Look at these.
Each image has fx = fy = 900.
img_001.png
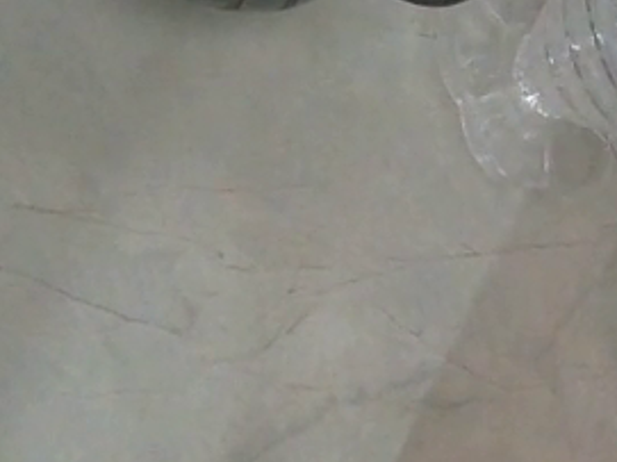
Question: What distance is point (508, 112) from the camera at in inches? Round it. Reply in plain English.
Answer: It's about 13 inches away.

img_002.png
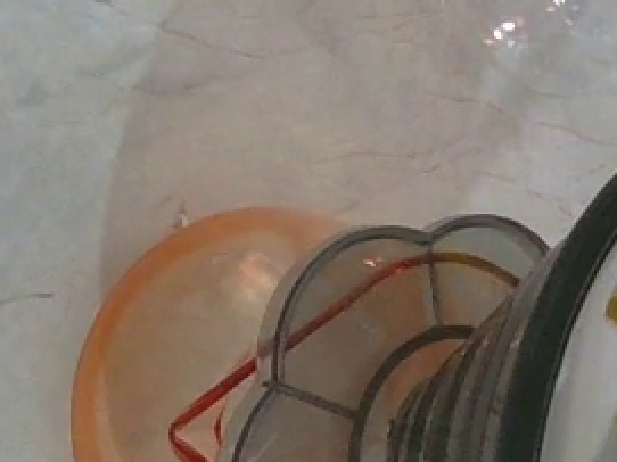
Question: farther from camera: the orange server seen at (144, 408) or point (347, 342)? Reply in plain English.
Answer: That's the orange server seen at (144, 408).

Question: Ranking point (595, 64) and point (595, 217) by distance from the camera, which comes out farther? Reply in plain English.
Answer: Point (595, 64), by depth.

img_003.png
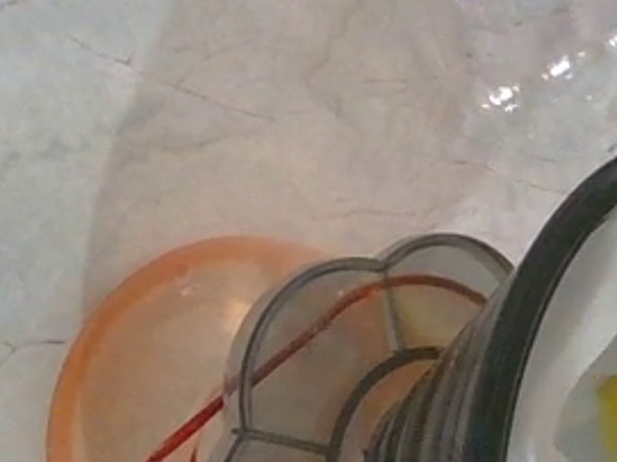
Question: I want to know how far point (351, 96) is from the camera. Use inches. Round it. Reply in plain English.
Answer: Approximately 11 inches.

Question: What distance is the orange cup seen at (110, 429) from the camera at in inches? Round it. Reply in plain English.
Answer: 9 inches from the camera.

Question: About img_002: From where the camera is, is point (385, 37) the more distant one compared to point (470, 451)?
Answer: yes

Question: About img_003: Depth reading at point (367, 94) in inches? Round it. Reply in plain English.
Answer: I'd say 11 inches.

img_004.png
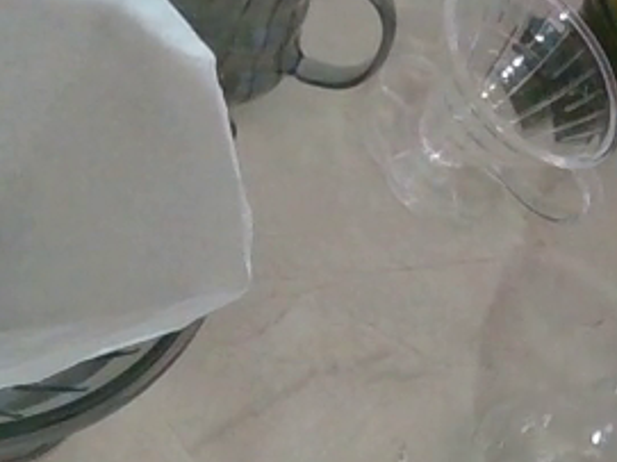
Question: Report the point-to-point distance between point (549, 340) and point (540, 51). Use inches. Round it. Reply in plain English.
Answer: Straight line: 6 inches.

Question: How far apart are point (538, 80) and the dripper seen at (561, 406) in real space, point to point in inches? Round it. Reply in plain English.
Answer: Roughly 7 inches.

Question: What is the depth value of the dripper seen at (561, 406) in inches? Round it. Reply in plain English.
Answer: It's 17 inches away.

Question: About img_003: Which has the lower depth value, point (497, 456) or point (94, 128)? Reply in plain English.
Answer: Point (497, 456) is closest.

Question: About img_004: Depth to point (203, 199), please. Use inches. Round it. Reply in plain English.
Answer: Approximately 7 inches.

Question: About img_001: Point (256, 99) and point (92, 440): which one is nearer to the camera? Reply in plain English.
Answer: It's point (92, 440).

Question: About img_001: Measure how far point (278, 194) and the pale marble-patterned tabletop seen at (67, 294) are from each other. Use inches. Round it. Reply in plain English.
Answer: 3 inches

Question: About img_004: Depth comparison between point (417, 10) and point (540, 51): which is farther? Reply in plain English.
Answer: Point (417, 10).

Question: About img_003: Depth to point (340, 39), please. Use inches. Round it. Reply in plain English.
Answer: Depth: 11 inches.

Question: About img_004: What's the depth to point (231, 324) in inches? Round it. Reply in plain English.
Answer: About 14 inches.

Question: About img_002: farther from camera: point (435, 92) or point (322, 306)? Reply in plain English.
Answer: The farther one is point (435, 92).

